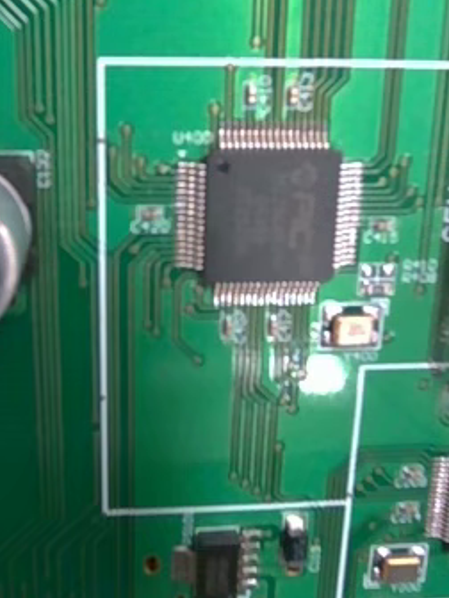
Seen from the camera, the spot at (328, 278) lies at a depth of five centimetres.
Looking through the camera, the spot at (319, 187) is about five centimetres away.
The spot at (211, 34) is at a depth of five centimetres.
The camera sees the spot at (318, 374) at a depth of six centimetres.
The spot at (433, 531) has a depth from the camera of six centimetres.
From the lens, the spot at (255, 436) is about six centimetres away.
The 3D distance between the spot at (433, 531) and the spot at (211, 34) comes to five centimetres.
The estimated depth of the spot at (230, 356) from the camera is six centimetres.
